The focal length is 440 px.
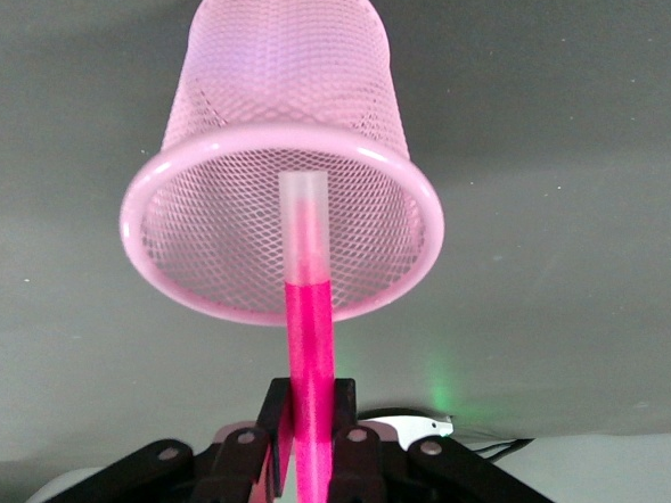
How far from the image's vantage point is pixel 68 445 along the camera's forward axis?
0.654 metres

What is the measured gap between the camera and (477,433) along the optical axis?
2.365 feet

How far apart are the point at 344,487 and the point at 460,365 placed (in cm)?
40.8

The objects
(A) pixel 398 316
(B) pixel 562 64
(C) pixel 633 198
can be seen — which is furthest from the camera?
(A) pixel 398 316

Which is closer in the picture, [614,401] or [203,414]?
[203,414]

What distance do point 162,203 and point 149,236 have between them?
0.011 metres

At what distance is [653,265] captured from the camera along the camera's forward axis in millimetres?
327

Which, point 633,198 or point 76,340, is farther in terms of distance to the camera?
point 76,340

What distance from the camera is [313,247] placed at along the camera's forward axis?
5.03 inches

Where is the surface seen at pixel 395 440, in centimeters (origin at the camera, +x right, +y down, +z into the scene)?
(1.7, 5.4, 12.3)

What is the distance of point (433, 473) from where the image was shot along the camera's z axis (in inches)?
3.98

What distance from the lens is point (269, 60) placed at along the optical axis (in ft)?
0.380

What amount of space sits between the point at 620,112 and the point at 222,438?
0.744 ft

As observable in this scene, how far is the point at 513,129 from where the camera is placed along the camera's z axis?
21.8 centimetres

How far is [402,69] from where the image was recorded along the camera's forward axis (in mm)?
189

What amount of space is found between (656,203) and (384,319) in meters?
0.209

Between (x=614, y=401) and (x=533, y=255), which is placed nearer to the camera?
(x=533, y=255)

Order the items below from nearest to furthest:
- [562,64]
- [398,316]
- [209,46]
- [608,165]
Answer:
[209,46], [562,64], [608,165], [398,316]

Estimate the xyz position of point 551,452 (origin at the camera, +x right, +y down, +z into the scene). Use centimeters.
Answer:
(38.2, 35.5, 76.2)

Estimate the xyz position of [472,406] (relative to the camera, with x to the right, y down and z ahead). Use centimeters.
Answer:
(18.7, 21.3, 59.6)

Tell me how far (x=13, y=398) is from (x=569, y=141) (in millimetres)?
579

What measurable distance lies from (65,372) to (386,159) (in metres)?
0.452

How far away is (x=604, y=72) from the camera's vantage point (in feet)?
0.637
